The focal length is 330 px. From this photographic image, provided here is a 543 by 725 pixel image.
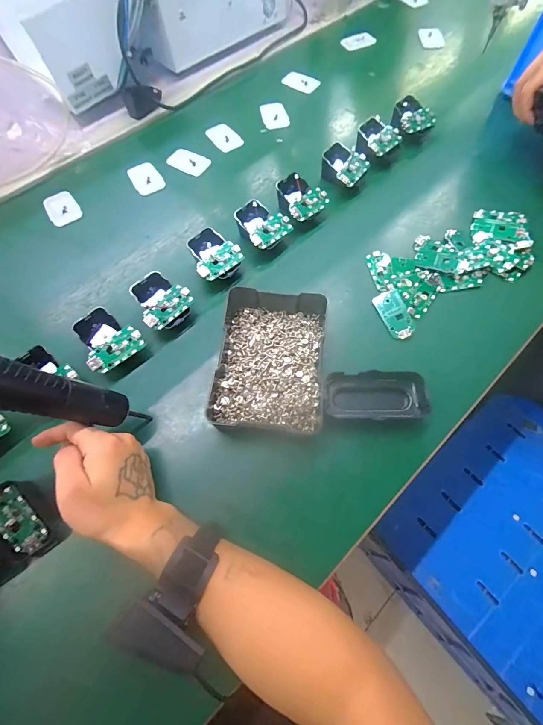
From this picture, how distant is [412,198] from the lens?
53.1cm

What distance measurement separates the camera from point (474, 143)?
55.0 centimetres

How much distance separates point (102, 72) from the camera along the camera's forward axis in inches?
21.60

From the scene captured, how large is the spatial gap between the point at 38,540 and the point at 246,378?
248 millimetres

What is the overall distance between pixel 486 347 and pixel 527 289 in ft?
0.357

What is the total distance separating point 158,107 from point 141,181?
0.633ft

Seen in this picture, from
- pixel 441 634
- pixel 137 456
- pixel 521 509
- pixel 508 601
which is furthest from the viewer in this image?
pixel 441 634

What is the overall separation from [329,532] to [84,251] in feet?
1.772

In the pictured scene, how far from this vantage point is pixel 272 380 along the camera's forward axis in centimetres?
34.5

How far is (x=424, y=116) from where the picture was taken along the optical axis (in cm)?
53.4

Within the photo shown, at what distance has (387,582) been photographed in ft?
2.913

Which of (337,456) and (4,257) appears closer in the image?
(337,456)

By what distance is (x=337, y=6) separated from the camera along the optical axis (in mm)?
727

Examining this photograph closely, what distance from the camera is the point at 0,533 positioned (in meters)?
0.301

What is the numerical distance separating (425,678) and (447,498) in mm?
531

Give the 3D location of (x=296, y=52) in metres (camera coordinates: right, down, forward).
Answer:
(0.053, -0.666, 0.706)

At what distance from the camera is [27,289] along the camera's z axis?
50.3 cm

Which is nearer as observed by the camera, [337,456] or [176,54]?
[337,456]

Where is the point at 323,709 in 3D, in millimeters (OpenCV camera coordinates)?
(36, 239, 227)

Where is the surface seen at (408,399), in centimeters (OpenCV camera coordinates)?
(15.2, 4.1, 36.2)

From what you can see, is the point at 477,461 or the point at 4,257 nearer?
the point at 4,257

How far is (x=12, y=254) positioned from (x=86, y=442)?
0.369m

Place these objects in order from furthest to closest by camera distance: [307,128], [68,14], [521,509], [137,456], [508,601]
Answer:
[307,128] → [521,509] → [508,601] → [68,14] → [137,456]
